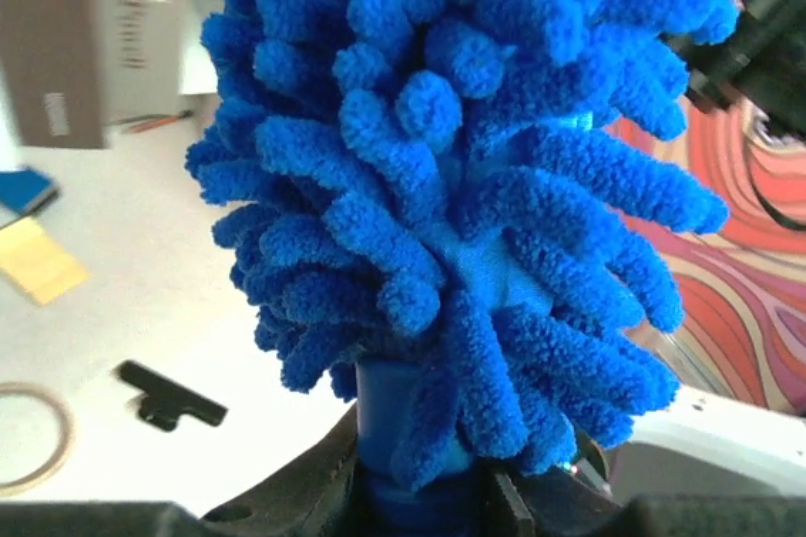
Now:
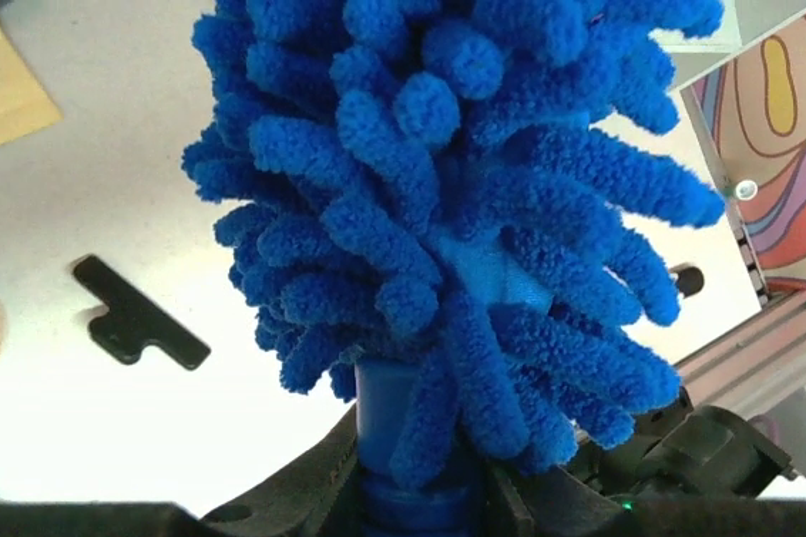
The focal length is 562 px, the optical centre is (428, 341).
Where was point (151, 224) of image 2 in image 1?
[166, 332]
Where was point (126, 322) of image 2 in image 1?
[163, 401]
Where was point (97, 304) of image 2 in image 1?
[139, 393]
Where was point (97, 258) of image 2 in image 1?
[133, 363]
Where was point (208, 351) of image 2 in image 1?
[227, 410]
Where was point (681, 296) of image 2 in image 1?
hidden
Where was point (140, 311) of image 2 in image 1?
[172, 393]
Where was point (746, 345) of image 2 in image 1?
hidden
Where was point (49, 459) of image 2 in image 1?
hidden
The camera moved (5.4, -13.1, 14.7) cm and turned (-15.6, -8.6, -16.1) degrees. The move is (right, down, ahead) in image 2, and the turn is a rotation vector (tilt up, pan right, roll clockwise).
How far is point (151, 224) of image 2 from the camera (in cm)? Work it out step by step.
Same point in image 1: (166, 332)
Lens distortion: small
Corrected for the turn = (166, 332) rotated by (15.6, 8.6, 16.1) degrees = (284, 119)
Parallax in x = 284 - 151 = 133 px
Pixels from centre = 284 - 428 = -144 px
Depth = (focal length × move right - pixels from centre × move ahead) / parallax = (562 × 5.4 - (-144) × 14.7) / 133 = (3034.8 - (-2116.8)) / 133 = 5151.6 / 133 = 38.7 cm
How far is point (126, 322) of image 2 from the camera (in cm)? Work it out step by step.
Same point in image 1: (163, 401)
Lens distortion: small
Corrected for the turn = (163, 401) rotated by (15.6, 8.6, 16.1) degrees = (270, 187)
Parallax in x = 270 - 126 = 144 px
Pixels from centre = 270 - 428 = -158 px
Depth = (focal length × move right - pixels from centre × move ahead) / parallax = (562 × 5.4 - (-158) × 14.7) / 144 = (3034.8 - (-2322.6)) / 144 = 5357.4 / 144 = 37.2 cm
